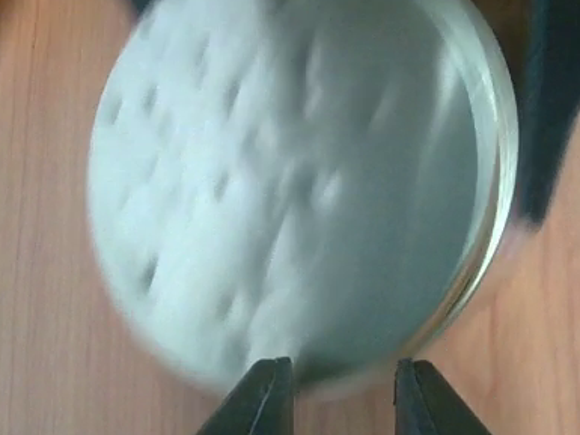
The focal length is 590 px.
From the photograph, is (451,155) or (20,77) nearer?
(451,155)

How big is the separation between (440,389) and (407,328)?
14 mm

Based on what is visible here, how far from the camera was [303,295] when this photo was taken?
0.100m

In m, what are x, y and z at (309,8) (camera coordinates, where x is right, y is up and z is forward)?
(0.003, 0.036, 0.099)

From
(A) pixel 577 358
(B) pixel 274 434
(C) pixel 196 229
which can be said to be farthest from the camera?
(A) pixel 577 358

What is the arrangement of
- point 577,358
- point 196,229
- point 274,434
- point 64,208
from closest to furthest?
point 274,434
point 196,229
point 577,358
point 64,208

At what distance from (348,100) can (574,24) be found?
0.039 meters

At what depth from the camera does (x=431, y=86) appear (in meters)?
0.089

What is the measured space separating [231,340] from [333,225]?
0.028 m

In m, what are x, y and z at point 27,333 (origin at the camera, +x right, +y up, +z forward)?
(-0.094, -0.041, 0.223)

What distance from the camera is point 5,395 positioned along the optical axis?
22.6 centimetres

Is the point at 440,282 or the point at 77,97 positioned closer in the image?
the point at 440,282

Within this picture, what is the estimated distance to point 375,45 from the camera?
0.306 ft

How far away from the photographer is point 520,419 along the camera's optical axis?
144mm

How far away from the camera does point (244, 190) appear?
0.104m

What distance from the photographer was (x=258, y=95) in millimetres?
103

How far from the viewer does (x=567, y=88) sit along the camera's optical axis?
0.098 m

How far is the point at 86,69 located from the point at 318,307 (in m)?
0.158

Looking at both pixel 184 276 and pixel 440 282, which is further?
pixel 184 276

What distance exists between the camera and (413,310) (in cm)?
9.1

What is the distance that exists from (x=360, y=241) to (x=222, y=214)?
2.6 cm

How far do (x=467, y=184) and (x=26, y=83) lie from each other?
199mm

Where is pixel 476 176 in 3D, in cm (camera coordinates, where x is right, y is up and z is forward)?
(2.7, 0.6, 8.4)
